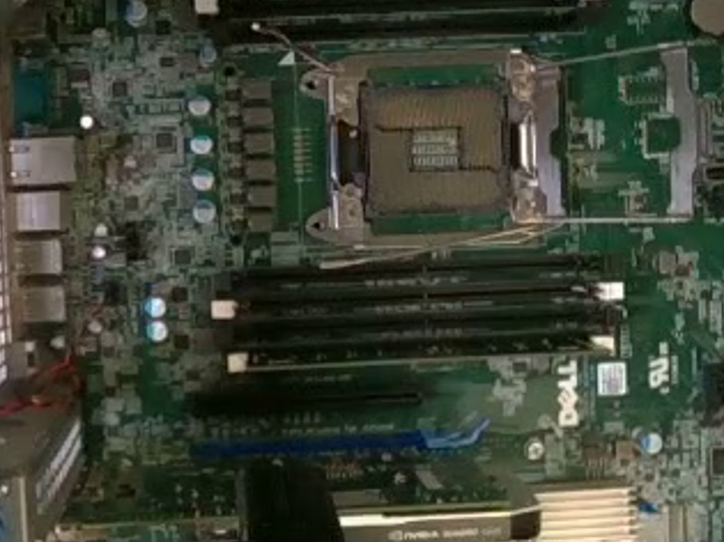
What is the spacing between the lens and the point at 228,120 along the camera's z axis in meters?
0.351

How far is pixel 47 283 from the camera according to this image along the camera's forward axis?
1.089 ft

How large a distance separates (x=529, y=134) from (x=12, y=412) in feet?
0.723

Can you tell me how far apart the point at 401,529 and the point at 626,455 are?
128mm

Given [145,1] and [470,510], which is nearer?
[470,510]

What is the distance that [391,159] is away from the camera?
362 mm

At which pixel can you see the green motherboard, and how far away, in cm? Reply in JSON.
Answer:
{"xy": [168, 258], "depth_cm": 35.2}

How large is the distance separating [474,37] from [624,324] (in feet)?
0.426

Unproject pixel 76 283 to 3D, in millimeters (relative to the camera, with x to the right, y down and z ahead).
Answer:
(-111, 5, 344)

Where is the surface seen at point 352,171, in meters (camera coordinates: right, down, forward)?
(-0.004, -0.040, 0.360)

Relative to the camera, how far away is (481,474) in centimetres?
33.2

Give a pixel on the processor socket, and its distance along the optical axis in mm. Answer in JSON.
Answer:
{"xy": [442, 150], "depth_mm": 366}

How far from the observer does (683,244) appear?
38.6 centimetres

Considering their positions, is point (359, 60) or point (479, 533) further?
point (359, 60)

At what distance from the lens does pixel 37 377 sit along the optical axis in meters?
0.318

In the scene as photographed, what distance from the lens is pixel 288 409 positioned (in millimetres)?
362

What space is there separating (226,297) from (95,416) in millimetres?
74

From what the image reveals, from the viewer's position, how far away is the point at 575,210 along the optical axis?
0.378 m
